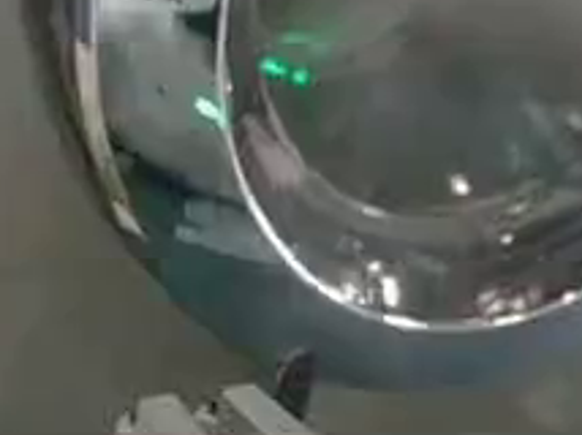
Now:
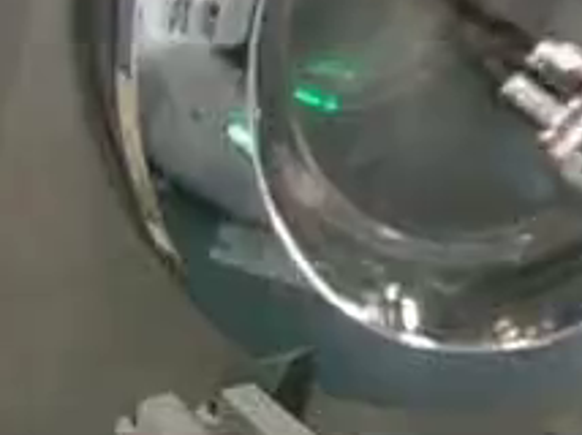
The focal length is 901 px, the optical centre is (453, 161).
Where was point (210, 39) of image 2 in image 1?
[177, 5]
